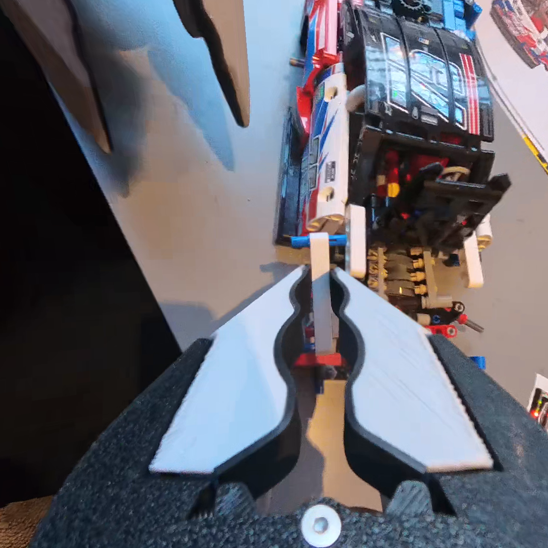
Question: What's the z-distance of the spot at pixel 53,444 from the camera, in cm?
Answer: 25.6 cm

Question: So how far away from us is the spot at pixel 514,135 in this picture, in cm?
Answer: 27.3 cm

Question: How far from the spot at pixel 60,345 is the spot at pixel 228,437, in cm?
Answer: 24.5 cm

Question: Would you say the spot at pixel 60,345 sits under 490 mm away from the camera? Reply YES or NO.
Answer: YES

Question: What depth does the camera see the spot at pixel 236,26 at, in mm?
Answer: 163 mm

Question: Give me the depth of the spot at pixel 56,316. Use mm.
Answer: 274 mm

